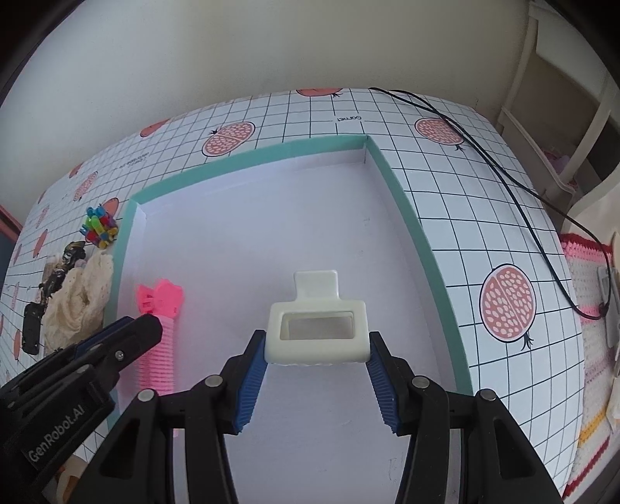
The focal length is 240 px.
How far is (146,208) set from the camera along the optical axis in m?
0.19

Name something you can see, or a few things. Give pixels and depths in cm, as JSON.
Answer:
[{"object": "pink clip", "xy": [159, 302], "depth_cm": 13.0}]

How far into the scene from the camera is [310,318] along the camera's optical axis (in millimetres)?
122

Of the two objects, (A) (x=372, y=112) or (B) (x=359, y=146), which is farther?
(A) (x=372, y=112)

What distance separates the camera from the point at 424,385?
73 mm

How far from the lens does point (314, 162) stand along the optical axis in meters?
0.19

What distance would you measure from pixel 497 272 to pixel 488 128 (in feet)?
0.85

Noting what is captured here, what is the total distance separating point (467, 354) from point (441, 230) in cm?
9.8

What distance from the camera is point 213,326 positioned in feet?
0.48

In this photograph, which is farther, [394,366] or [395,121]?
[395,121]

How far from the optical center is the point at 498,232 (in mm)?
166

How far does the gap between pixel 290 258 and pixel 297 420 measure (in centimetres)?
10.5

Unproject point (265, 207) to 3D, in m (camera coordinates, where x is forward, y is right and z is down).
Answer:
(0.183, -0.039, -0.053)

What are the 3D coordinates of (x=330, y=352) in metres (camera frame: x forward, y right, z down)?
(0.104, 0.007, 0.036)

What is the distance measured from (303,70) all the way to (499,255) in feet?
1.28

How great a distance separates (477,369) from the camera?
0.411 ft

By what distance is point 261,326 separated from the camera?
0.15 metres

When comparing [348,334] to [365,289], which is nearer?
[348,334]
